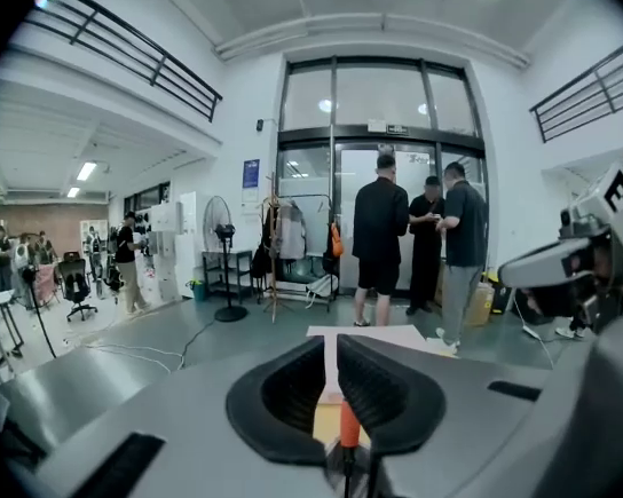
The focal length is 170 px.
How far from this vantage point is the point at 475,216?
952mm

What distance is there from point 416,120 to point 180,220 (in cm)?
420.6

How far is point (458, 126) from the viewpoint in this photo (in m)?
1.947

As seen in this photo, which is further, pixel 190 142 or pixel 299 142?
pixel 299 142

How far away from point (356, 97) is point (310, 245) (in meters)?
2.659

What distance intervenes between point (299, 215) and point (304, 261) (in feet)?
2.641

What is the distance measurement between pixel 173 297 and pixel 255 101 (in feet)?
11.886

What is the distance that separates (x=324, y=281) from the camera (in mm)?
2470

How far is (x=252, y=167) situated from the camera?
8.301ft

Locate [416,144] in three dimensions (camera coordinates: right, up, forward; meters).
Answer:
(1.608, 1.674, 2.193)

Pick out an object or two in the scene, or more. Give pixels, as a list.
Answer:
- screwdriver (351, 425)
- glass doors (352, 173)

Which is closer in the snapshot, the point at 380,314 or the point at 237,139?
the point at 380,314

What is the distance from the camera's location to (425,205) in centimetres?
180.5

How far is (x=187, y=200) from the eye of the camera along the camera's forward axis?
8.180 ft

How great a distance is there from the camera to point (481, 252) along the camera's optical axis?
98.3 centimetres

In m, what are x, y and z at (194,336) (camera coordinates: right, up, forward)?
(-1.255, -0.898, 1.538)

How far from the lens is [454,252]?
1077 millimetres

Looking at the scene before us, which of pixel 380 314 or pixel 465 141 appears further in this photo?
pixel 465 141
